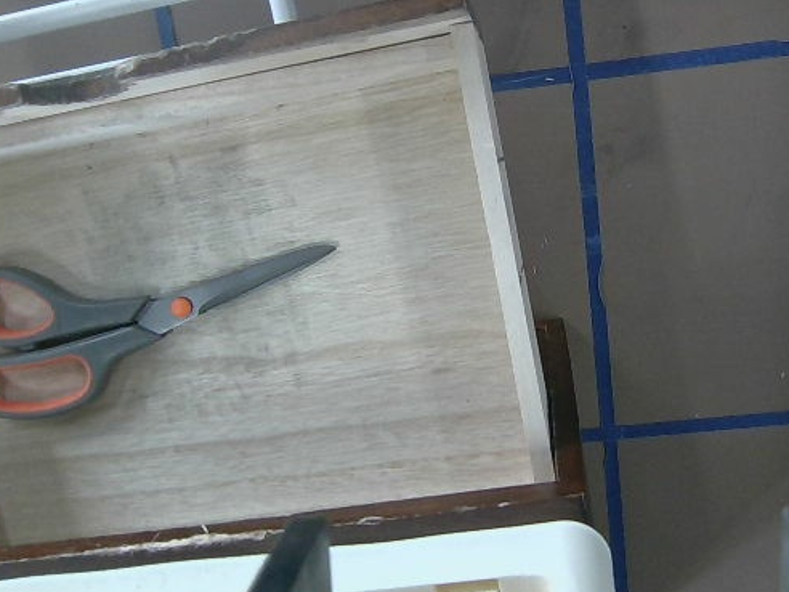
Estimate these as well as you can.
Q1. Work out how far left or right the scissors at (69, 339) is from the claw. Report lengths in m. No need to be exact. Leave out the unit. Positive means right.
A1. -0.22

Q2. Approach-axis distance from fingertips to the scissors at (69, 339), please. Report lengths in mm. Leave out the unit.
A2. 205

